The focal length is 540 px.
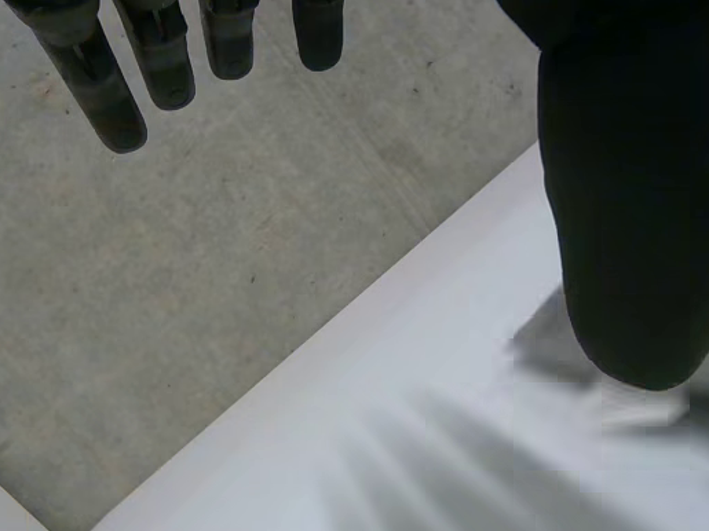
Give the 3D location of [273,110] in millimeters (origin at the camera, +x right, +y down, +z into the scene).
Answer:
(-97, -184, 642)

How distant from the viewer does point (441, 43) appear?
692 millimetres

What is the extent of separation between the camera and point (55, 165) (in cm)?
58.5

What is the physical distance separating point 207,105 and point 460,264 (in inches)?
13.57

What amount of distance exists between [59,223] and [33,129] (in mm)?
104

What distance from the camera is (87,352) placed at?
60.1cm

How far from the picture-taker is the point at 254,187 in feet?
2.101

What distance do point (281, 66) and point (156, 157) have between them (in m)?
0.182

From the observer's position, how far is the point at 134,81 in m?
0.600

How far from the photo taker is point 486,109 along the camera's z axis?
71.2 centimetres

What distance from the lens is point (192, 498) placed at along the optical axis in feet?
1.549

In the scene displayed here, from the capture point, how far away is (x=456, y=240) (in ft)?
1.960

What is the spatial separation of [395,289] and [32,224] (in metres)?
0.406

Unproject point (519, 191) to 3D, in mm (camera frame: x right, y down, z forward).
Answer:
(176, -79, 585)

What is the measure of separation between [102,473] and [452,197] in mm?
542

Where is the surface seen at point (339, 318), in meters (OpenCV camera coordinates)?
(-0.018, 0.063, 0.644)

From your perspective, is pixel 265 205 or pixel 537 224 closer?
pixel 537 224

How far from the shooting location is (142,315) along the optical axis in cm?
61.5

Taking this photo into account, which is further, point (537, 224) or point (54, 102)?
point (54, 102)

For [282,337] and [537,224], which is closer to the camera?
[537,224]

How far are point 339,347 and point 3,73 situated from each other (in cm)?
46.4
